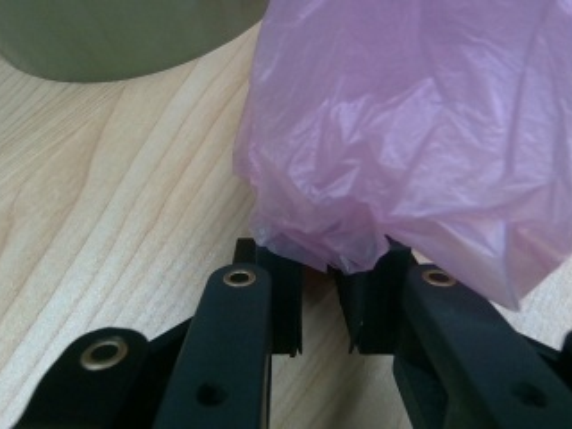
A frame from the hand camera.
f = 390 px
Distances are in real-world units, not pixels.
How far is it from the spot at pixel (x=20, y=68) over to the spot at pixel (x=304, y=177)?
Taking depth into account, the spot at pixel (x=20, y=68) and the spot at pixel (x=304, y=177) are 15.8 centimeters apart.
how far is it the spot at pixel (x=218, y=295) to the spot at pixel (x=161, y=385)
The distance of the spot at pixel (x=218, y=295) from the spot at pixel (x=161, y=385) is about 1.7 centimeters.
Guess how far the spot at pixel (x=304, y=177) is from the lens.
The camera sees the spot at pixel (x=304, y=177) at a depth of 7.2 centimeters.
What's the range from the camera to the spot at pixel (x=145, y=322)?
In camera coordinates, the spot at pixel (x=145, y=322) has a depth of 10.9 centimeters.
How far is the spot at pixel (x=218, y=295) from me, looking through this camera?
In camera coordinates, the spot at pixel (x=218, y=295) has a depth of 6.8 centimeters.
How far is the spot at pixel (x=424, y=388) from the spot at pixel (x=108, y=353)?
The real-world distance between the spot at pixel (x=424, y=388) and the spot at pixel (x=108, y=353) is approximately 5.3 centimeters.
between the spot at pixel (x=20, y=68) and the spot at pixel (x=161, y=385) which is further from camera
Of the spot at pixel (x=20, y=68) and the spot at pixel (x=161, y=385), the more distant from the viewpoint is the spot at pixel (x=20, y=68).
